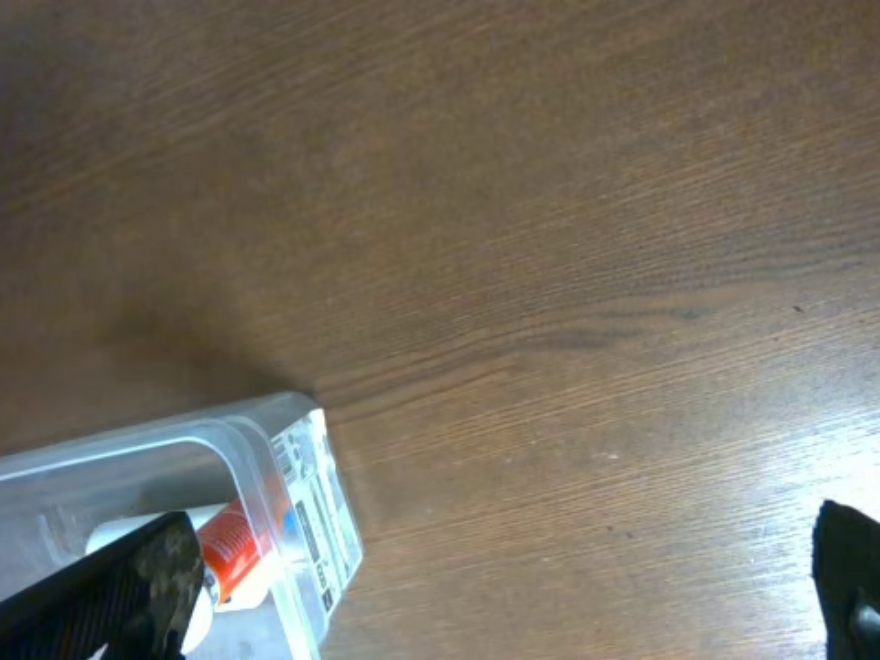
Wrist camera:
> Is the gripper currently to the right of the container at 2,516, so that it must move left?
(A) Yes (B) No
A
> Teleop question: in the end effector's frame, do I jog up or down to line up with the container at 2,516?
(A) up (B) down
B
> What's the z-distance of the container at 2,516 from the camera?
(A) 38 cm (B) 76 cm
A
